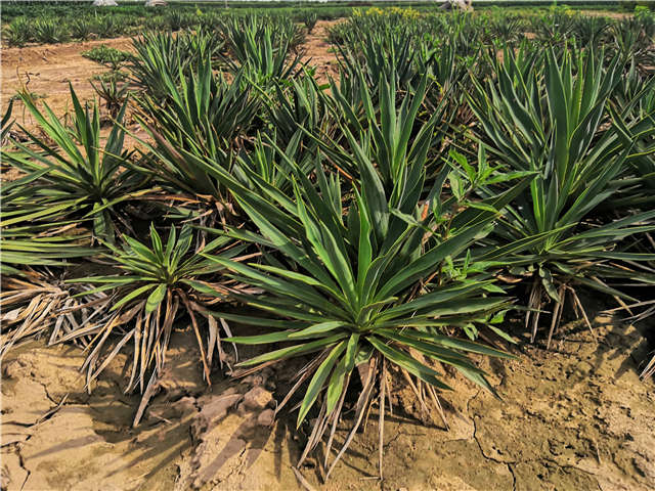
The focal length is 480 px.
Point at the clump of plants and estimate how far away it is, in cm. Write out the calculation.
Position in the image: (107, 56)
Opposite edges: (82, 52), (129, 60)
Apparent span = sqrt((129 - 82)^2 + (60 - 52)^2) = 48 px
Physical span: about 39.0 cm
Depth = focal length * physical span / apparent span = 480 * 39.0 / 48 = 390.0 cm
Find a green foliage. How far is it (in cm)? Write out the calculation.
Position in the image: (150, 301)
Opposite edges: (87, 383), (189, 227)
Apparent span = sqrt((189 - 87)^2 + (383 - 227)^2) = 186 px
Physical span: about 51.9 cm
Depth = focal length * physical span / apparent span = 480 * 51.9 / 186 = 133.9 cm
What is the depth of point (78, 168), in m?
1.591
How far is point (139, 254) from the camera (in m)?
1.321
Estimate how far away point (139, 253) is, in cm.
132.2
